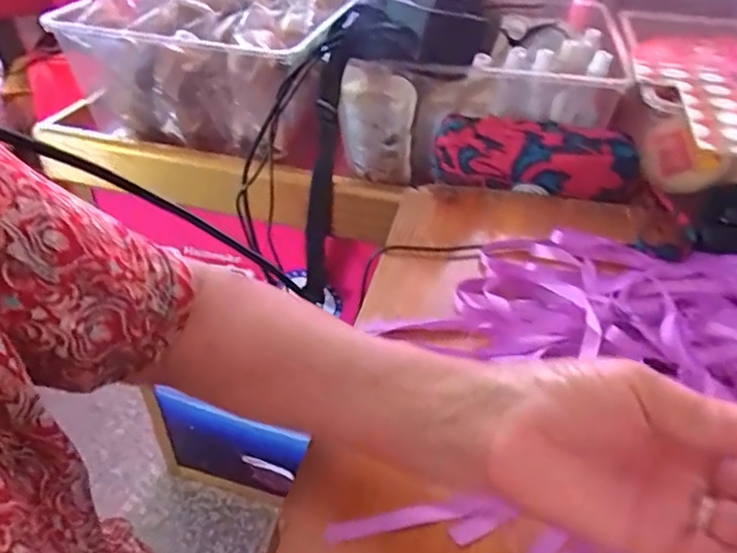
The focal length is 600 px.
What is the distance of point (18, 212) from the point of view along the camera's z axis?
23.9 cm

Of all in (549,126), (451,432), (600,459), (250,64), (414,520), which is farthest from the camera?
(250,64)

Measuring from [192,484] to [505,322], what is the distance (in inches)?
36.59

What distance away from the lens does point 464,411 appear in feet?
0.86

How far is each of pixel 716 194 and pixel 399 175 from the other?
30.7cm

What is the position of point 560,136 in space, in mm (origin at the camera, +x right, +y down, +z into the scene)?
(171, -125, 530)

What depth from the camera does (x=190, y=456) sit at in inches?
43.13

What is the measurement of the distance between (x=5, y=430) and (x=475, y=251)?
1.133 feet

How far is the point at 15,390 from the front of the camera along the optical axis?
0.816 ft

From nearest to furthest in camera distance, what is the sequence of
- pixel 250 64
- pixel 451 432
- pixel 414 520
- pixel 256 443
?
1. pixel 451 432
2. pixel 414 520
3. pixel 250 64
4. pixel 256 443

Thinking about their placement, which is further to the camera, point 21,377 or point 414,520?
point 414,520

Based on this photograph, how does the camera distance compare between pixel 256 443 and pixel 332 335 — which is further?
pixel 256 443

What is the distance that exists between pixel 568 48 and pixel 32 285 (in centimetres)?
53.5

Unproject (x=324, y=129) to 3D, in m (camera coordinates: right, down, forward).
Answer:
(-0.045, -0.148, 0.599)

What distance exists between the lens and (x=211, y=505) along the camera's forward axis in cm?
112.0

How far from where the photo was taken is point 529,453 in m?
0.25

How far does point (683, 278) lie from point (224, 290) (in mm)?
321

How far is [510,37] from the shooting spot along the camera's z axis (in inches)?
26.45

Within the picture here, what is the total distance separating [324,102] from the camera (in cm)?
58.2

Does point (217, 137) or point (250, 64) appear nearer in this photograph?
point (250, 64)

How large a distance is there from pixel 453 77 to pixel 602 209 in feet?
0.62

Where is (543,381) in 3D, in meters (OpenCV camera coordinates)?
(0.074, 0.044, 0.251)

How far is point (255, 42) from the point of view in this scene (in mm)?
611
